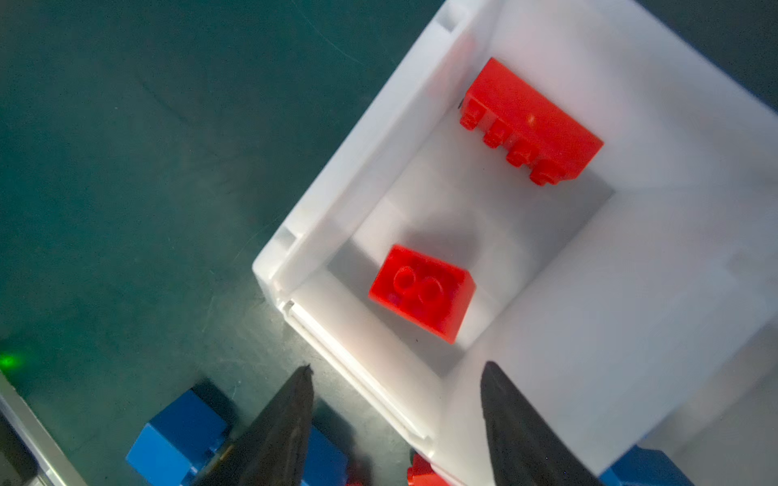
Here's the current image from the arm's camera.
Q1. If the longer red lego @ column 530, row 122 were moved across to the opposite side of the gripper, which way would it go in the image, left or right?
A1. left

Q2. Would moving the gripper left in the camera's view bring it closer to the longer red lego @ column 530, row 122?
A2. no

